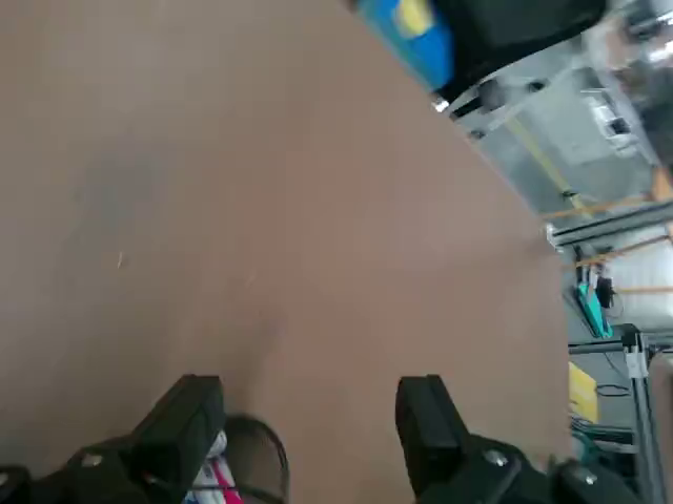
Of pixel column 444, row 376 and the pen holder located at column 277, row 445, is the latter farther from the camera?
No

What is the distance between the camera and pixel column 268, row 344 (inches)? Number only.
16.1

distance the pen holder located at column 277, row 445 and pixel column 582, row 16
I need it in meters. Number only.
1.490

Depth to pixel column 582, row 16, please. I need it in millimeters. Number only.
1237

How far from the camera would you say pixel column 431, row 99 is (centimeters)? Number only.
75.5

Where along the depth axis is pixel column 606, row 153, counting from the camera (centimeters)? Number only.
255.5

